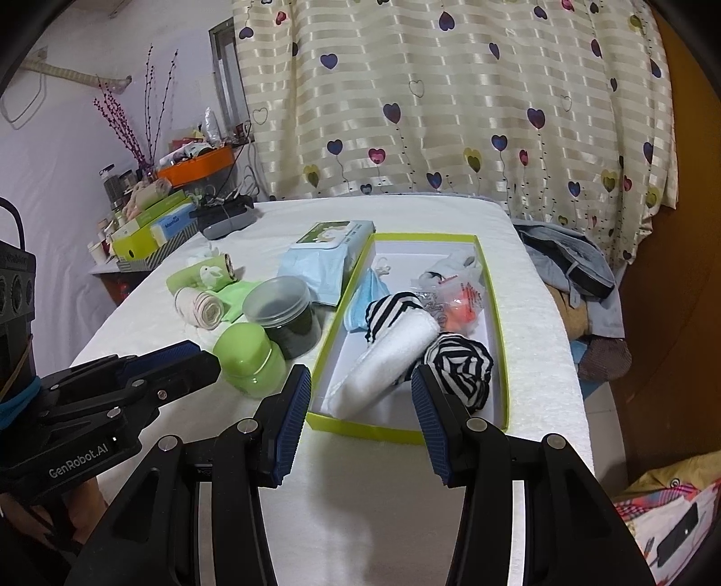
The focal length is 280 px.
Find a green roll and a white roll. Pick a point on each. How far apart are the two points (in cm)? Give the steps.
Green roll: at (211, 273), depth ~ 37.7 cm
White roll: at (404, 342), depth ~ 19.3 cm
Gap across the image ~ 26.5 cm
Depth gap = 37.7 - 19.3 = 18.4 cm
Distance = sqrt(gap across the image**2 + depth gap**2) = sqrt(26.5**2 + 18.4**2) = 32.3 cm
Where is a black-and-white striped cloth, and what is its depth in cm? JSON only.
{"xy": [462, 363], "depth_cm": 20.1}
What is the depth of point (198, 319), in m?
0.308
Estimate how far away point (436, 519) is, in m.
0.140
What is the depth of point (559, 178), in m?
0.614
